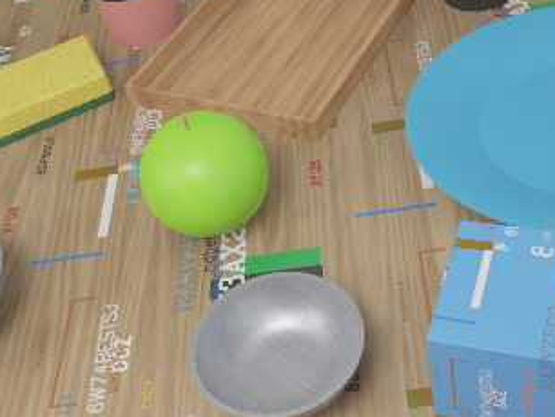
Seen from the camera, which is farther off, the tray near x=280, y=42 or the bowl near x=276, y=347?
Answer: It's the tray.
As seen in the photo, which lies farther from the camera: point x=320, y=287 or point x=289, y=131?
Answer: point x=289, y=131
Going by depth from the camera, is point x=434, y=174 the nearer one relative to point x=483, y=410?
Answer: No
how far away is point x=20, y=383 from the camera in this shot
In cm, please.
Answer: 44.2cm, roughly.
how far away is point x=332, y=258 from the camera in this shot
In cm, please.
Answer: Point x=332, y=258 sits about 46.0cm away.
